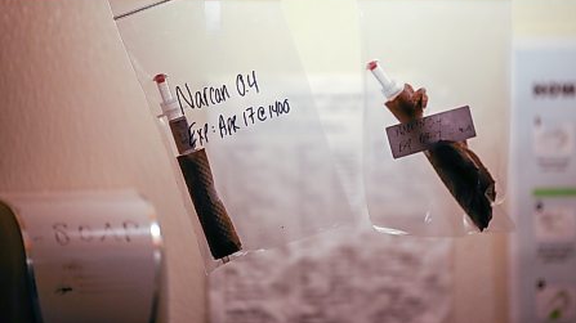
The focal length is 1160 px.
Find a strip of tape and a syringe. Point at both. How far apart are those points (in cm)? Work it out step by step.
Strip of tape: at (431, 131), depth ~ 80.9 cm
Syringe: at (199, 179), depth ~ 79.4 cm
Gap in the image plane ~ 16.3 cm
Depth gap = 80.9 - 79.4 = 1.5 cm
Total distance = sqrt(gap in the image plane**2 + depth gap**2) = sqrt(16.3**2 + 1.5**2) = 16.4 cm
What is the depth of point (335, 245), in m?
0.844
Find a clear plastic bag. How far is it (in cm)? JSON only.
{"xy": [233, 117], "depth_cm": 80.9}
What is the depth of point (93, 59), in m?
0.840
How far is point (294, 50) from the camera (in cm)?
81.4
